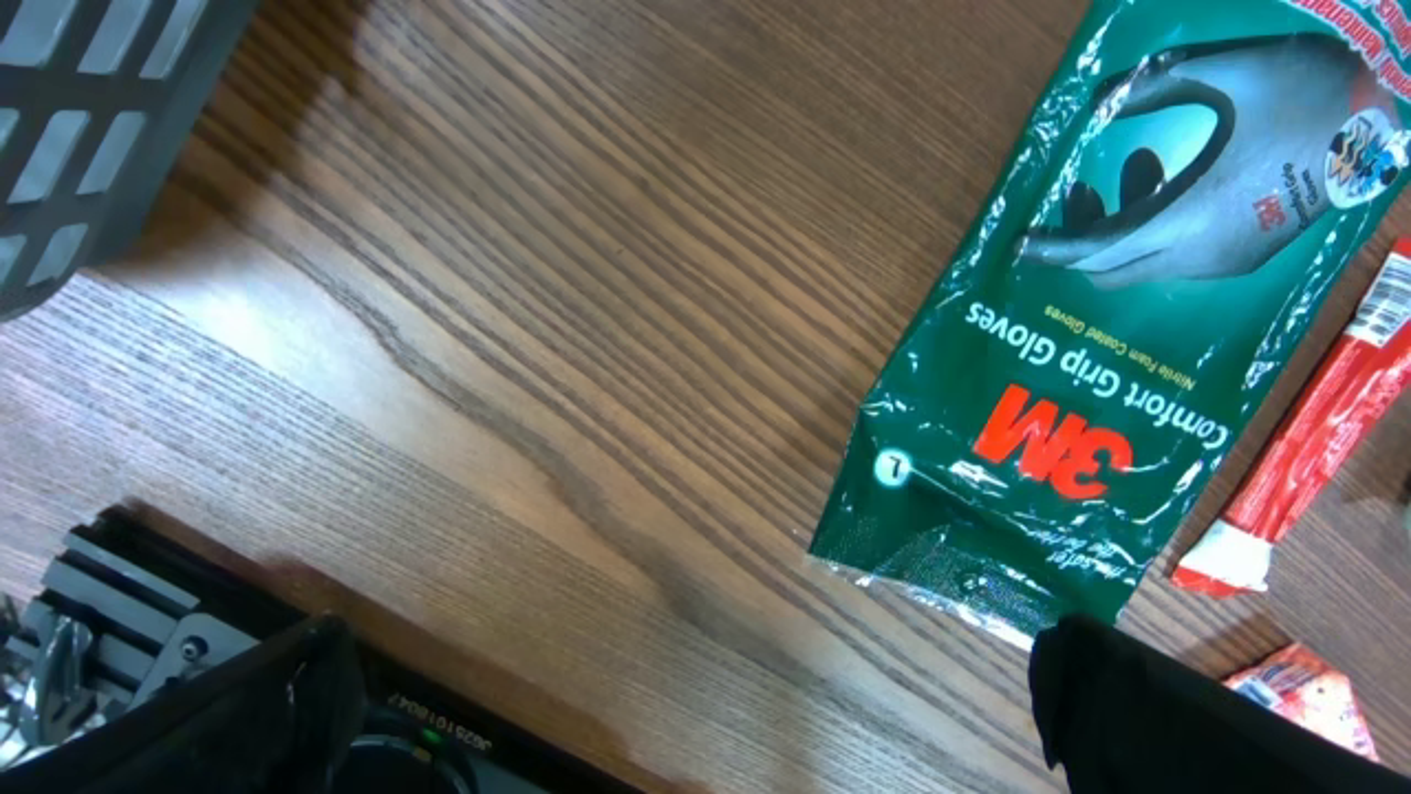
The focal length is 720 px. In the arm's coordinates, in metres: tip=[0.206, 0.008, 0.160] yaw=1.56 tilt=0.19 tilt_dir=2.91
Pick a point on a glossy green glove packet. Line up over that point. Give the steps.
Glossy green glove packet: pixel (1193, 197)
Spot straight below the gripper: (684, 363)
Offset right in the picture ≈ 0.170 m
Offset up in the picture ≈ 0.063 m
Picture right, in the arm's axes = (cos(yaw), sin(yaw)) = (cos(1.56), sin(1.56)) = (0.011, 1.000)
Picture up, in the arm's axes = (-sin(yaw), cos(yaw)) = (-1.000, 0.011)
Move = offset right × picture right + offset up × picture up = 0.170 × (0.011, 1.000) + 0.063 × (-1.000, 0.011) = (-0.061, 0.171) m
New position = tip + move = (0.206, 0.008) + (-0.061, 0.171) = (0.145, 0.179) m
Length of the move = √((-0.061)² + 0.171²) = 0.182 m
Lined up before the move (within 0.02 m)? 0.182 ≥ 0.02, so no
